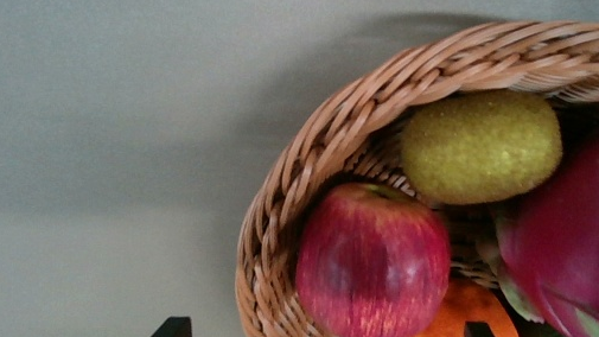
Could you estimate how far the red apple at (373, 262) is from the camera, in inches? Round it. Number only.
7
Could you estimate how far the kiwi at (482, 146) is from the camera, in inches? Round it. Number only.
7
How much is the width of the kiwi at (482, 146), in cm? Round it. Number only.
4
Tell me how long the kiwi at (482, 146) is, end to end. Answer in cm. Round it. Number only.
7
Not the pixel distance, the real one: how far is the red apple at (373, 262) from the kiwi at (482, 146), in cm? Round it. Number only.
6
